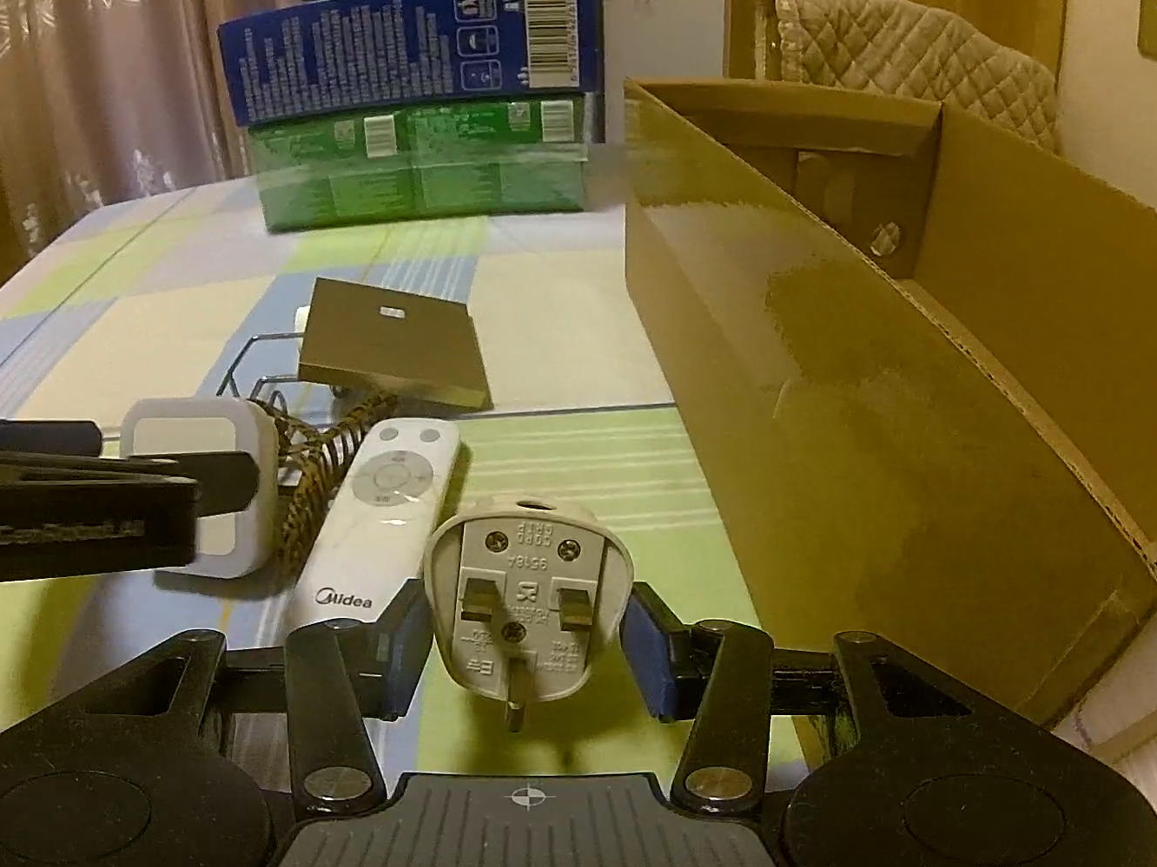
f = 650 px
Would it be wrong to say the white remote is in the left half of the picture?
No
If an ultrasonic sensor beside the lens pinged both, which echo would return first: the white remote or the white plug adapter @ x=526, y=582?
The white plug adapter
